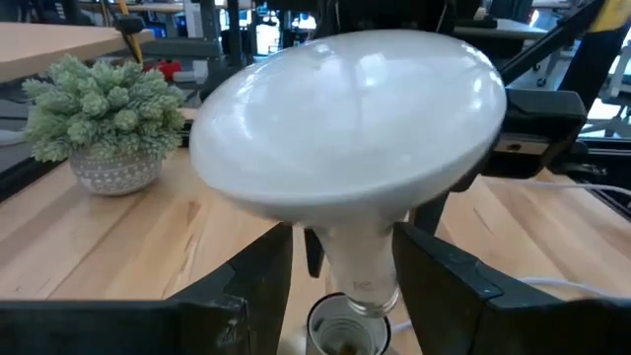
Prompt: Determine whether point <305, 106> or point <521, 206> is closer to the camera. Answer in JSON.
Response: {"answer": "point <305, 106>"}

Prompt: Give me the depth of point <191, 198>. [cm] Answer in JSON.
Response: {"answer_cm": 37.6}

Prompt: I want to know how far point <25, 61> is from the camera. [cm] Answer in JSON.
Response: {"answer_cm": 48.8}

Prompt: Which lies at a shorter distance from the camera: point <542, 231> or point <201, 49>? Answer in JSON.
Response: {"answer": "point <542, 231>"}

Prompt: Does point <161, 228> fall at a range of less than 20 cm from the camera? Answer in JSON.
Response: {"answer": false}

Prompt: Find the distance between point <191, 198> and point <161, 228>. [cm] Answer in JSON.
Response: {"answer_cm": 5.7}

